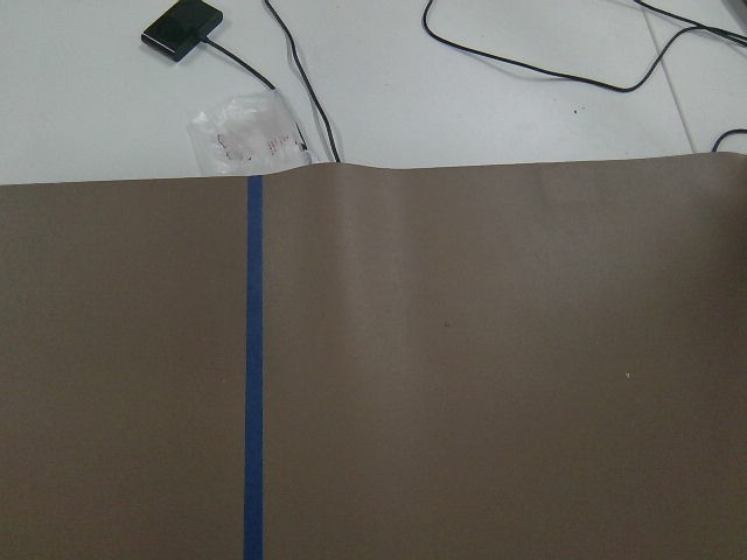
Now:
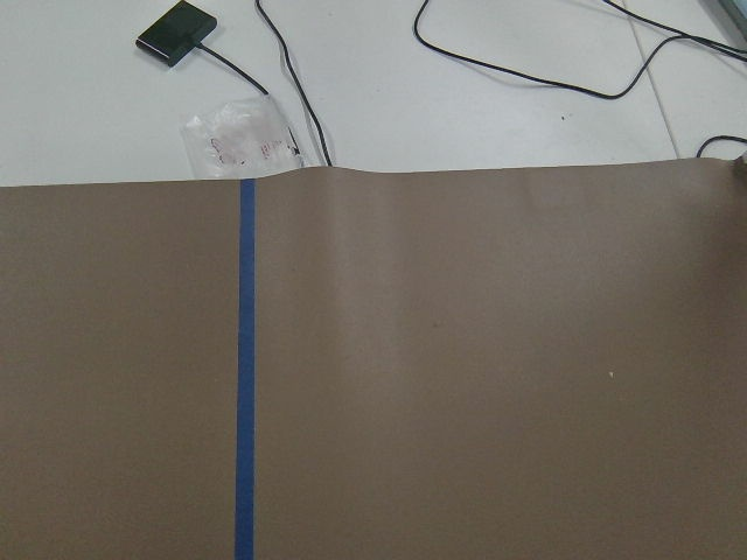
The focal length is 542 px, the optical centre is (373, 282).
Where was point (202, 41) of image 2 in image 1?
[208, 35]
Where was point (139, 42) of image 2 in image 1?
[144, 37]
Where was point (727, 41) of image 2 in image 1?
[743, 32]
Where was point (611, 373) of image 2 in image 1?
[627, 374]
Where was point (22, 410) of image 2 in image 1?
[28, 411]
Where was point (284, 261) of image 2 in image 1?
[292, 260]
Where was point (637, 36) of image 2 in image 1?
[651, 27]
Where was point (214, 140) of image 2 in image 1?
[220, 136]
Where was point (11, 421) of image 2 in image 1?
[17, 423]
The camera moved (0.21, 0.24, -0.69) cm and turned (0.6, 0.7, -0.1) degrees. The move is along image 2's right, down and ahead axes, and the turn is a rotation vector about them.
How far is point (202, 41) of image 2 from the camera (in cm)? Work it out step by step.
Same point in image 1: (208, 35)
Lens distortion: small
With the camera's turn undone = (208, 35) rotated by (-0.6, -0.7, 0.1) degrees = (202, 41)
Shift in x = 202 − 202 = 0 px, too small to triangulate
Depth by eye ≈ 55.2 cm
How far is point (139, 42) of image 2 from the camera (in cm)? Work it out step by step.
Same point in image 1: (144, 37)
Lens distortion: small
With the camera's turn undone = (144, 37) rotated by (-0.6, -0.7, 0.1) degrees = (138, 42)
Shift in x = 138 − 139 = -1 px, too small to triangulate
Depth by eye ≈ 53.6 cm
